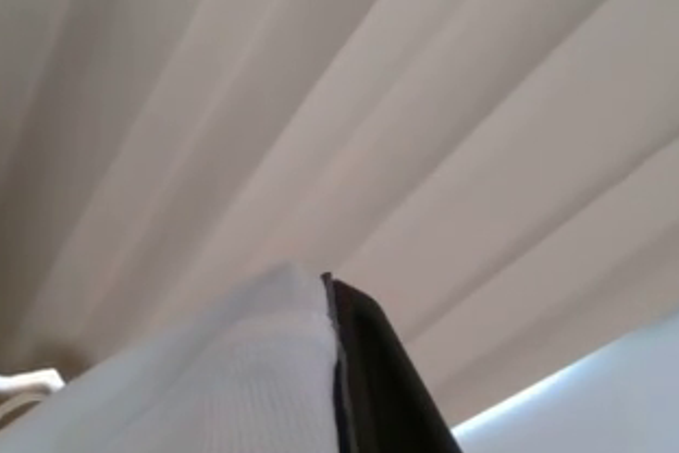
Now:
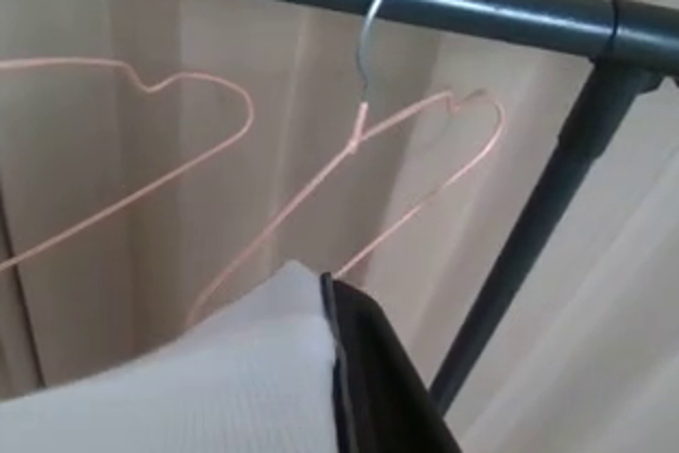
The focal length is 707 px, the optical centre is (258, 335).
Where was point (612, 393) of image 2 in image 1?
[198, 209]
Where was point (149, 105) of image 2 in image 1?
out of view
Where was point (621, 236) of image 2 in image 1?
[195, 19]
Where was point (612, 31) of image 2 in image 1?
out of view
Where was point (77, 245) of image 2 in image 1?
out of view
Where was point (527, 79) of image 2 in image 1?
out of view
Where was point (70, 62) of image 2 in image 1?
out of view
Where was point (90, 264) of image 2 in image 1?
out of view
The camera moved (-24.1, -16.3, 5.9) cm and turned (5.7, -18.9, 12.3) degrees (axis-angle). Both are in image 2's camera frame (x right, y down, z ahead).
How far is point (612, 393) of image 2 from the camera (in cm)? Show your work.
In image 1: (198, 209)
Lens distortion: small
Without the rotation = (198, 209) rotated by (-5.7, 18.9, -12.3) degrees = (414, 269)
Shift in x = 414 - 612 = -198 px
Pixels from centre = 414 - 258 = 156 px
Depth = (focal length × move right - pixels from centre × move ahead) / shift = (707 × (-24.1) - 156 × 5.9) / (-198) = (-17038.7 - 920.4) / (-198) = -17959.1 / (-198) = 90.7 cm
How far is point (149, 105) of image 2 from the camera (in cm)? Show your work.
In image 1: out of view, so can't triangulate
Depth by eye ≈ 67.9 cm
